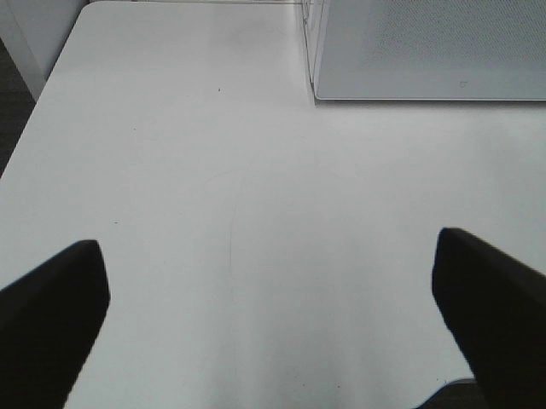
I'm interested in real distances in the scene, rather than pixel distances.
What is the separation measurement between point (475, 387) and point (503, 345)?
0.977ft

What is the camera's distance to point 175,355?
34.8 centimetres

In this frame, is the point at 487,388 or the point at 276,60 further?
the point at 276,60

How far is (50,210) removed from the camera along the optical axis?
434 mm

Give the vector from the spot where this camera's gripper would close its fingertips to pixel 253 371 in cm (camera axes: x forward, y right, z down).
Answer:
(22.0, -1.4, 11.8)

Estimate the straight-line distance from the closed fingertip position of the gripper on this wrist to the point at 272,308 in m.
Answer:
0.264

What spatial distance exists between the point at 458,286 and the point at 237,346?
0.277 m

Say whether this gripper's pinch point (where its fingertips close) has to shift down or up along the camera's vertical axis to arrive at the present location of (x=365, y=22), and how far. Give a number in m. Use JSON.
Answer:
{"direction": "up", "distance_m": 0.203}

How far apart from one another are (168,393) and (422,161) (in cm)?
35.3

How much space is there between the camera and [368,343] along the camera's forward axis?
0.357 m

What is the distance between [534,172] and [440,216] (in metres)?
0.136

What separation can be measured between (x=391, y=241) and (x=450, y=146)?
161 mm

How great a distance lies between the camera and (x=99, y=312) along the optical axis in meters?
0.117

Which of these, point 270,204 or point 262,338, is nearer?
point 262,338

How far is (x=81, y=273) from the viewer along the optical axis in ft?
0.349

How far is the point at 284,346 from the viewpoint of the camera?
35.4 cm

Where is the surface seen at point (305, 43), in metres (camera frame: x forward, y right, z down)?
(0.622, 0.051, -0.210)

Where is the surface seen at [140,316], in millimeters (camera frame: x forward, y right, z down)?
(367, -114, 113)

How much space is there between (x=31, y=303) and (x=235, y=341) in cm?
29.0

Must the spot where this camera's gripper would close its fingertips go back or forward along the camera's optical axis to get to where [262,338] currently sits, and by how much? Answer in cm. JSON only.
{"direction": "forward", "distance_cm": 23.6}

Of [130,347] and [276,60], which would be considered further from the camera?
[276,60]

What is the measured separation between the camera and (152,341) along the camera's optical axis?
355 mm

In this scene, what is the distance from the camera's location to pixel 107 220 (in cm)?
42.8

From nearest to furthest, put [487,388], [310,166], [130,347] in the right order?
[487,388], [130,347], [310,166]

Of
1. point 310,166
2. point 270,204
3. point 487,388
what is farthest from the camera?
point 310,166

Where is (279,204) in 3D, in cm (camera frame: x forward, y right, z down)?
(44.4, 0.8, 2.0)

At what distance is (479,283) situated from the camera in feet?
0.331
